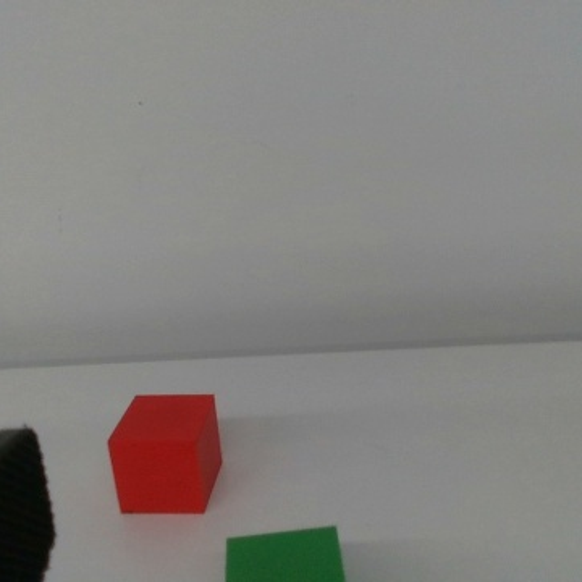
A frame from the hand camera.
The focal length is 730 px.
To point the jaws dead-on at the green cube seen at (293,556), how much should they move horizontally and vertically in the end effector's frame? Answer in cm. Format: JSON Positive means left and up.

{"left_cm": 1.2, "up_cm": -13.4}

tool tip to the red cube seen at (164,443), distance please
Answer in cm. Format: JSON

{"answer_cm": 29.0}

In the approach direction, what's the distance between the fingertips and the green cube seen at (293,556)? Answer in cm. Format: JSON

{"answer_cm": 14.6}

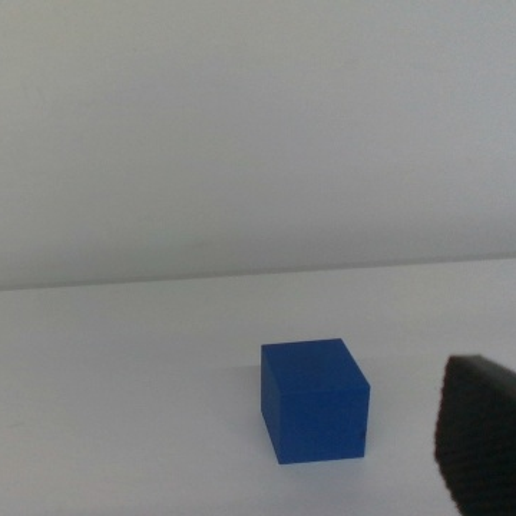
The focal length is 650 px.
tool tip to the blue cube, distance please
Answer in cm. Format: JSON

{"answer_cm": 25.2}

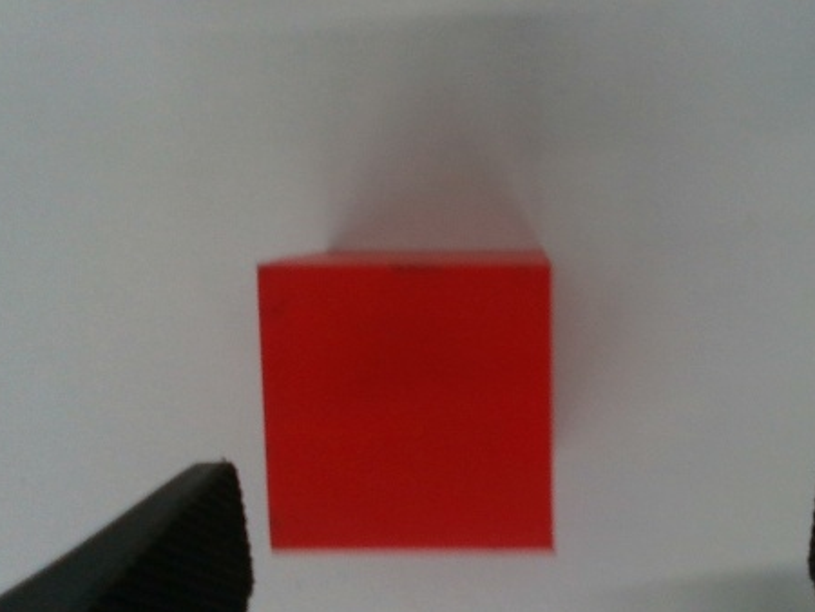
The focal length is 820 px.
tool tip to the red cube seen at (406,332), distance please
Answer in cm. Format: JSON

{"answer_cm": 4.0}

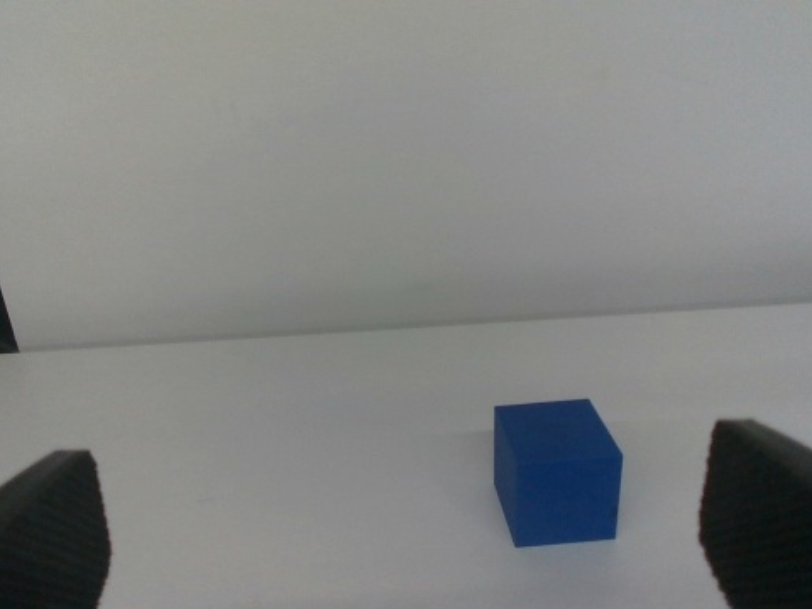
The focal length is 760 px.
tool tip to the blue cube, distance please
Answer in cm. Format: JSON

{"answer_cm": 25.1}

